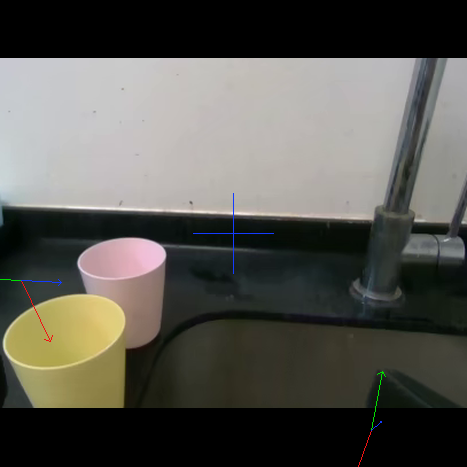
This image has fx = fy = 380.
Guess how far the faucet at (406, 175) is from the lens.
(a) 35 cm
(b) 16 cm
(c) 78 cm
(a) 35 cm

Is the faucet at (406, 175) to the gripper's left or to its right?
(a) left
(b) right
(b) right

